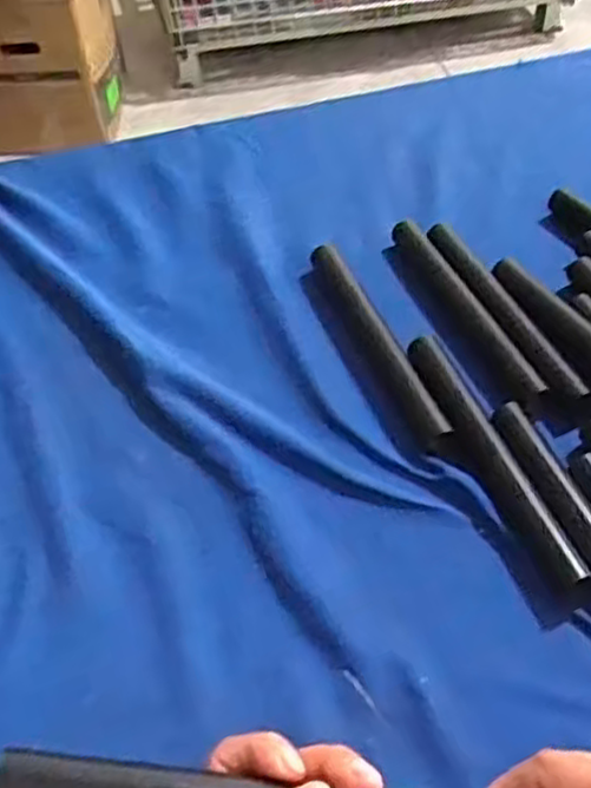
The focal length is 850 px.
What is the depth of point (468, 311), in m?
0.641
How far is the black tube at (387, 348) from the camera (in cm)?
62.6
